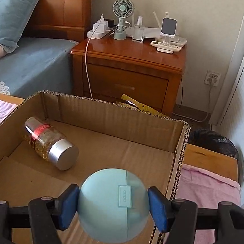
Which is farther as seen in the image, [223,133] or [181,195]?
[223,133]

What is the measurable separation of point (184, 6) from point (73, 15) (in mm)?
569

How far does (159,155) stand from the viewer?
32.3cm

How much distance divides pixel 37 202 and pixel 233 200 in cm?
29.0

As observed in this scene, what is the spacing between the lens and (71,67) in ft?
3.076

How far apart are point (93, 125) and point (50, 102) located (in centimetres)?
8.6

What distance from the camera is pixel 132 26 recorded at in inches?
38.67

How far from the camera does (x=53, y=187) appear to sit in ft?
0.853

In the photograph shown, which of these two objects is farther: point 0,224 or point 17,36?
point 17,36

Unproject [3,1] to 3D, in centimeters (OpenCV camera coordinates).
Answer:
(-57.8, -62.4, 81.7)

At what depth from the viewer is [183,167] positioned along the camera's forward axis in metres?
0.318

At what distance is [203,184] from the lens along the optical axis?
29.5 cm

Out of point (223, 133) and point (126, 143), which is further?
point (223, 133)

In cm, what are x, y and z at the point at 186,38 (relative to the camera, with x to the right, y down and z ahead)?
(35.1, -46.1, 106.0)

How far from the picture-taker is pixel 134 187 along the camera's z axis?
12.3 cm

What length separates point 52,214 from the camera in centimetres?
8.6

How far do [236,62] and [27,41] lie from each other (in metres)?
1.122

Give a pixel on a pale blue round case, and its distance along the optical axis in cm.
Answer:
[113, 206], 11.3 cm
